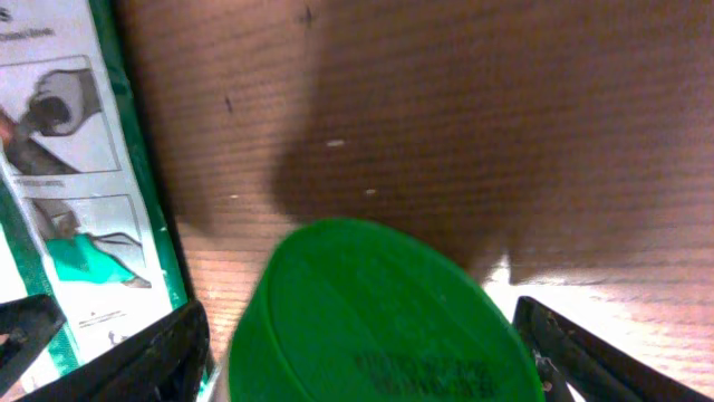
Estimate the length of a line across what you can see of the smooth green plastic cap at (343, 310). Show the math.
True size ≈ 5.8 cm
Opposite edges: (245, 310), (498, 310)
Size in pixels = 498 - 245 = 253 px
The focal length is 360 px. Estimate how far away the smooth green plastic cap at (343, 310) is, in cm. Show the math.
Depth = focal length × true size / size in pixels = 360 × 5.8 / 253 = 8.3 cm
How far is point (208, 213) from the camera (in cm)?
13.4
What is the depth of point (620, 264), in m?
0.094
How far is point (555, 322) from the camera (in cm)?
7.8
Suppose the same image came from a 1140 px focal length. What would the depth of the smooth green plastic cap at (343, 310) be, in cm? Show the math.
Depth = focal length × true size / size in pixels = 1140 × 5.8 / 253 = 26.1 cm
